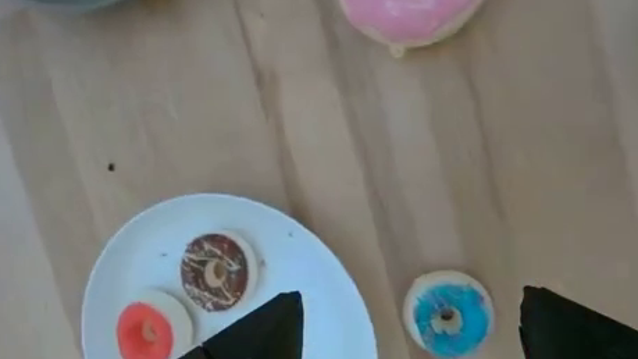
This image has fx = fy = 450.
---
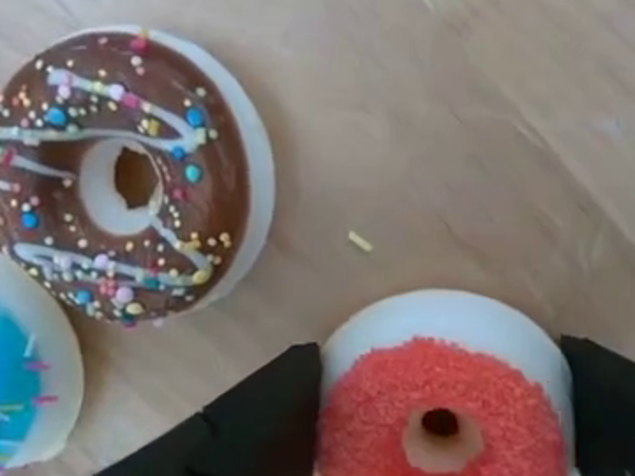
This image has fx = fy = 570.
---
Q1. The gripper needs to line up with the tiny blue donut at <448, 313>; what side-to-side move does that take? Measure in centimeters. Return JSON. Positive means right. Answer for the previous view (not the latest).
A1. {"right_cm": 3.5}

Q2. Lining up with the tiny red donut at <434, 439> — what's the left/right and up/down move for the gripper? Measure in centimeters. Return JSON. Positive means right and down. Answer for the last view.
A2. {"right_cm": -0.1, "down_cm": 0.8}

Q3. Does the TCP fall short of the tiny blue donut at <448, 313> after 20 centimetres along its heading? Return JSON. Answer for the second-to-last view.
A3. {"value": false}

